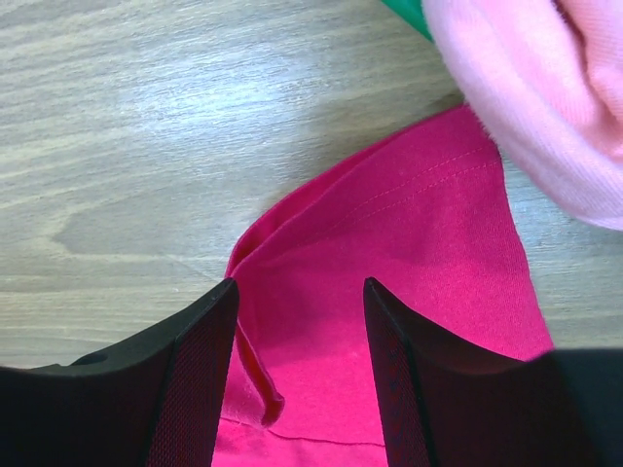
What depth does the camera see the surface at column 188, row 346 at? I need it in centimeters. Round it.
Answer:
9 centimeters
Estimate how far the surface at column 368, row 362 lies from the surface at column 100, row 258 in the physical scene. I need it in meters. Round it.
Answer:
0.15 meters
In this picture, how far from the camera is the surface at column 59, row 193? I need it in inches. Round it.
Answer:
7 inches
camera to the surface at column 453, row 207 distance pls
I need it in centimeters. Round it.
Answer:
15 centimeters
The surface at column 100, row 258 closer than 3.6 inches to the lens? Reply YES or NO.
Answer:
NO
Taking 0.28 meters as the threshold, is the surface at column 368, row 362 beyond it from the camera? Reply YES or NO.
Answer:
NO
